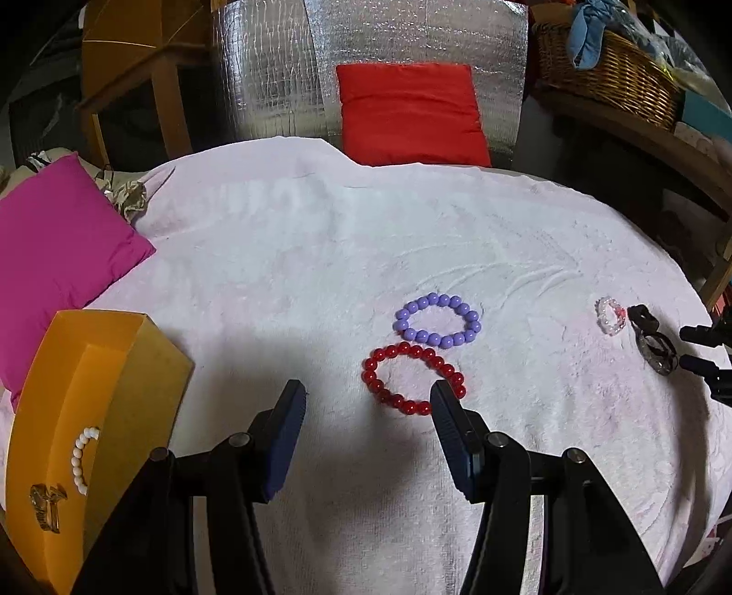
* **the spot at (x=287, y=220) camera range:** 0.351 m
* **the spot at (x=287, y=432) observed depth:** 0.090 m
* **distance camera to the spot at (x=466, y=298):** 0.227 m
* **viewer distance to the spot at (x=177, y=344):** 0.210 m
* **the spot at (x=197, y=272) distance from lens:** 0.283 m
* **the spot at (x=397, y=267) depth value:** 0.261 m
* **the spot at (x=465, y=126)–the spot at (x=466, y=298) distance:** 0.639 m
